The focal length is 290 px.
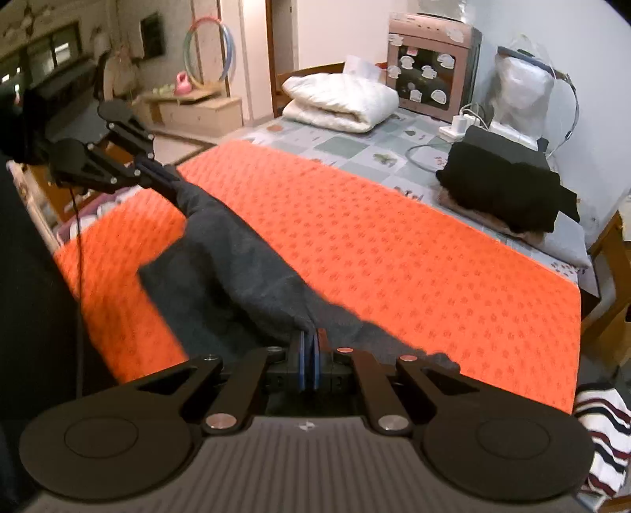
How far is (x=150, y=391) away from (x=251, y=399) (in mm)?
29

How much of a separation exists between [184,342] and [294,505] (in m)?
0.29

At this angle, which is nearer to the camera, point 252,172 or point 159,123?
point 252,172

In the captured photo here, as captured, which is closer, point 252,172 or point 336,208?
point 336,208

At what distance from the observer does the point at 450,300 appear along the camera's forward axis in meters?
0.33

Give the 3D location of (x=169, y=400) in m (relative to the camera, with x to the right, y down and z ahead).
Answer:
(-0.033, 0.032, 0.059)

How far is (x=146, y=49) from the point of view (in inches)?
113.14

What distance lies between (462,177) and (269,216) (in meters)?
0.31

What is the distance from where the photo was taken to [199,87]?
107.60 inches

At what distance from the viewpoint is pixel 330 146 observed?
0.62 meters

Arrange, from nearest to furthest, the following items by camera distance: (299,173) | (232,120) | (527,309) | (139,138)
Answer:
(139,138)
(527,309)
(299,173)
(232,120)

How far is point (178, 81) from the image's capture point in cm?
258.9

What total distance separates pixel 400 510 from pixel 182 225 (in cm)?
47.4

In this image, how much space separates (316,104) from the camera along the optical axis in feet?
2.16

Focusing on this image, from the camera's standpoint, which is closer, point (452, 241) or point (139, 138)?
point (139, 138)

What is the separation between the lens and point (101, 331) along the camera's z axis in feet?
0.99

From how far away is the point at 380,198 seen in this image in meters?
0.48

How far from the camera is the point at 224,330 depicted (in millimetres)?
295

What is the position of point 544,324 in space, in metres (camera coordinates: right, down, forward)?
(0.316, 0.078, 0.291)

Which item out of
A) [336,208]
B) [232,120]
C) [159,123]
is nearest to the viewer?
[336,208]

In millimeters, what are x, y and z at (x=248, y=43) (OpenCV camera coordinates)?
(-579, -2172, 2231)

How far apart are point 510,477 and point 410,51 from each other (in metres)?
1.03

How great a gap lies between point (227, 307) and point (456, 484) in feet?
0.98
